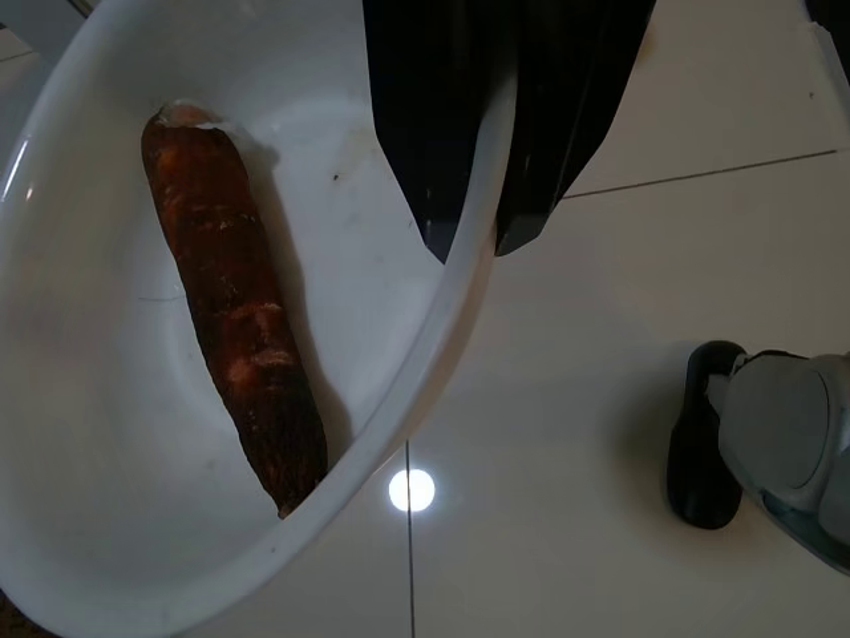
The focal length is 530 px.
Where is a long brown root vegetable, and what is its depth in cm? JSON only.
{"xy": [234, 319], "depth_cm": 12.5}
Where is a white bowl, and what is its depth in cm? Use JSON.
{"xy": [118, 505], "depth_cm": 13.6}
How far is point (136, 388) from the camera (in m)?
0.161
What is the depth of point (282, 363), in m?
0.121
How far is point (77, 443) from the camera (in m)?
0.149
